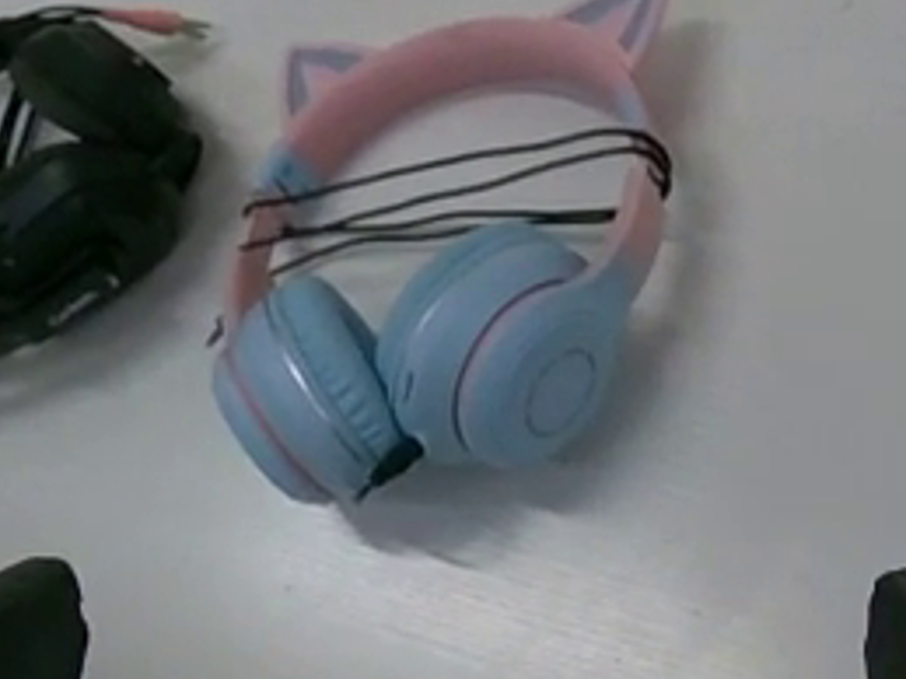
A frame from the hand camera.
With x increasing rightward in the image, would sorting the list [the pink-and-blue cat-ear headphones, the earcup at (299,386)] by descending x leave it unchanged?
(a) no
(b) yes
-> b
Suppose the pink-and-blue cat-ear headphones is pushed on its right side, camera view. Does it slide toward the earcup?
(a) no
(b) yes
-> b
